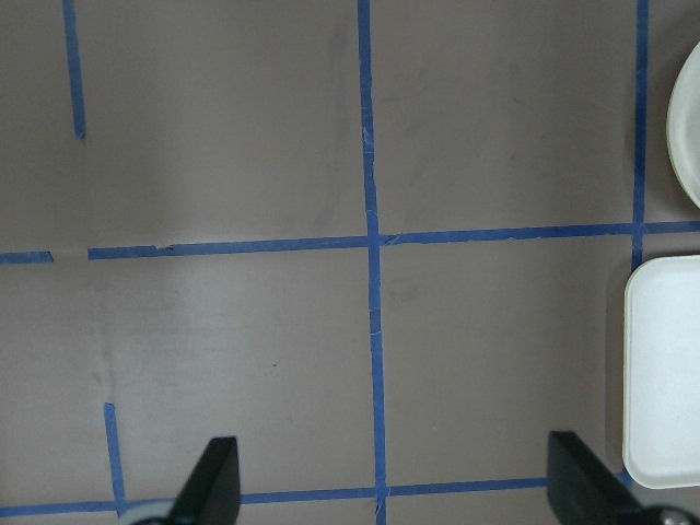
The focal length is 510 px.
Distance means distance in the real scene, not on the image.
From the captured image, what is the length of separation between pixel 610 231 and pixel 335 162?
25.5cm

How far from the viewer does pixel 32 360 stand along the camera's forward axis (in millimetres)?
462

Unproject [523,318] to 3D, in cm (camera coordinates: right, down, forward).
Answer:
(15.7, 5.2, 46.8)

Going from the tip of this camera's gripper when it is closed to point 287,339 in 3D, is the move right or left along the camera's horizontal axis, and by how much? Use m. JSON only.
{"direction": "left", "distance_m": 0.071}

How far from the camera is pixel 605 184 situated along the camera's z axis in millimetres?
452

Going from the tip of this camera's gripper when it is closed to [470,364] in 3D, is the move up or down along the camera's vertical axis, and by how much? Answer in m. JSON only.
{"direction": "down", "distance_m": 0.037}

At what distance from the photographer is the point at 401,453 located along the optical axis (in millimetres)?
484

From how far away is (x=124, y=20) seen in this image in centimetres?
42.3

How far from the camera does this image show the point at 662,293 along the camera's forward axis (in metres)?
0.466

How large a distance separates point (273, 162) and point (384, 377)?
220 millimetres

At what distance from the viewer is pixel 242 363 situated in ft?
1.534

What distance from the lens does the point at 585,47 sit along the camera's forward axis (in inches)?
17.12

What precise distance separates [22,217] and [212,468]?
41.6cm

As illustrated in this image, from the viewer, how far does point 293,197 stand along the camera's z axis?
17.61 inches

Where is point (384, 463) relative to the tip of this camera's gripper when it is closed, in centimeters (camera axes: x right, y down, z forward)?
(1.9, 13.4, 32.5)

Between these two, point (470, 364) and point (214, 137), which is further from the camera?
point (470, 364)

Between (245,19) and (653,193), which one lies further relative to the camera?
(653,193)

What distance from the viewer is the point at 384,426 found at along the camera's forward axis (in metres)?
0.480

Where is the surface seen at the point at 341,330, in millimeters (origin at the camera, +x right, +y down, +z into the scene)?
(-10, 63, 466)

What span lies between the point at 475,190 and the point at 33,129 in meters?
0.385

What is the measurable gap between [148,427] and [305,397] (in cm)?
14.9

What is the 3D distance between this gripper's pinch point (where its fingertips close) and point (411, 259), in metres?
0.307

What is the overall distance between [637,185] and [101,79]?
47.5 centimetres

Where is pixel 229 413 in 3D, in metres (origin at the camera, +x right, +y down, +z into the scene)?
(-0.115, 0.141, 0.474)

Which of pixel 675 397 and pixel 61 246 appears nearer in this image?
pixel 61 246
